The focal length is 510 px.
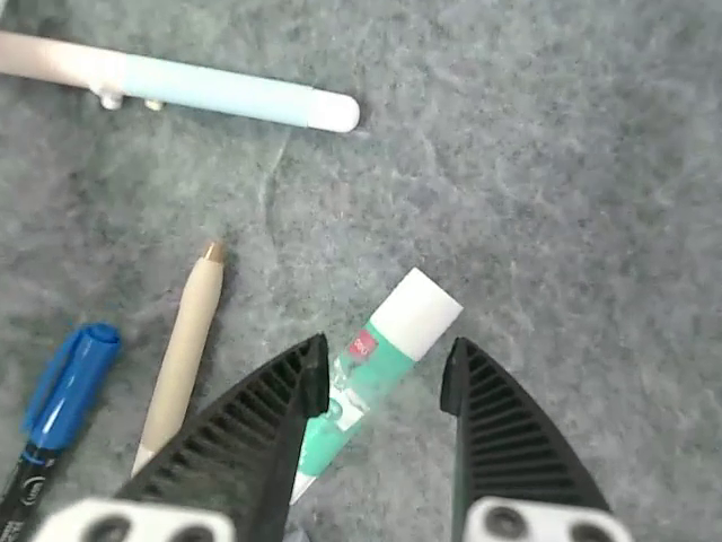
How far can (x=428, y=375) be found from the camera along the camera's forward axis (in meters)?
0.168

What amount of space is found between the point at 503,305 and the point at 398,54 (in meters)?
0.089

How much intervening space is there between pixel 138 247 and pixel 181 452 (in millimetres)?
98

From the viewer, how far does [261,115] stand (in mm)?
161

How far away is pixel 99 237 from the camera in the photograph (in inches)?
6.58

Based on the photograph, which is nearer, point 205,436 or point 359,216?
point 205,436

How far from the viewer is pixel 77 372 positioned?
159 mm

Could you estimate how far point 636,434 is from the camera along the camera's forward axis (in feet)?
0.555

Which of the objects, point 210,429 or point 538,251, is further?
point 538,251

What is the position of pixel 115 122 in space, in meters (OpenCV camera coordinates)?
(-0.084, -0.049, 0.167)

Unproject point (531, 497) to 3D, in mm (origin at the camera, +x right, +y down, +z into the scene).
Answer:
(26, 36, 82)

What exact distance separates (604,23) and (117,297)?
18.2 centimetres

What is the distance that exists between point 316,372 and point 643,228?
0.118 m

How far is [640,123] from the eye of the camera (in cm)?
16.6

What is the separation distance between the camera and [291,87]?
15.9 cm

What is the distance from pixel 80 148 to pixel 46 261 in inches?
1.52

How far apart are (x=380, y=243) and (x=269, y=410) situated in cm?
7.8

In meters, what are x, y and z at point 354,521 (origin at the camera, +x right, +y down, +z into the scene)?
(-0.006, 0.084, 0.171)

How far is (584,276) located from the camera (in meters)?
0.167

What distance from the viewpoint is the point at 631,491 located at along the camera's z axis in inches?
6.69

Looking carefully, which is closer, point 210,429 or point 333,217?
point 210,429
